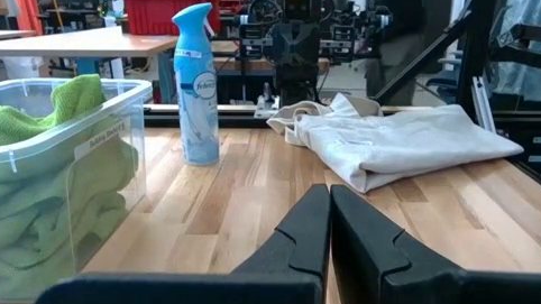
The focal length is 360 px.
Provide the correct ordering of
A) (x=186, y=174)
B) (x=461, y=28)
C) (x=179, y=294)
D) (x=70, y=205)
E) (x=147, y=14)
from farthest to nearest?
(x=147, y=14), (x=461, y=28), (x=186, y=174), (x=70, y=205), (x=179, y=294)

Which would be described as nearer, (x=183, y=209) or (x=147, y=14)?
(x=183, y=209)

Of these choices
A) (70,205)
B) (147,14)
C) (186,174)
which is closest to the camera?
(70,205)

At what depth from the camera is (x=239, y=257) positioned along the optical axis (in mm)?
380

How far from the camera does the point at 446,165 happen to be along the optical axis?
554mm

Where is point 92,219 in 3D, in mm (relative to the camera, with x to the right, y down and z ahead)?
(-182, 69, 390)

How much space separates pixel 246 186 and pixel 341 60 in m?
0.260

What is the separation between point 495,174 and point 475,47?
307 millimetres

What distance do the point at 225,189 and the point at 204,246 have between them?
0.130 metres

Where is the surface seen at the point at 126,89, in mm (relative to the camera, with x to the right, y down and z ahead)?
(-184, -81, 479)

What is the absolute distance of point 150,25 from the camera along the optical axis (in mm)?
2126

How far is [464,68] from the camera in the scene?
28.44 inches

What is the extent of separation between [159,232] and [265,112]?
429mm

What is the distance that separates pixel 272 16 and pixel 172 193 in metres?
0.323

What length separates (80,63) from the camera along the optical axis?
1.631 metres

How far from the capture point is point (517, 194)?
1.566 feet

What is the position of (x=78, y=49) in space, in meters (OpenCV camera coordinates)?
(-0.754, -0.403, 1.472)

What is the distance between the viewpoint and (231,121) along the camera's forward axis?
0.783 metres

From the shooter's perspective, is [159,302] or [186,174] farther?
[186,174]

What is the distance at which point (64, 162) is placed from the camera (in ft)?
1.065

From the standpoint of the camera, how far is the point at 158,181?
549 millimetres

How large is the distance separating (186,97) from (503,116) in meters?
0.670

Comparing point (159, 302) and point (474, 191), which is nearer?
point (159, 302)
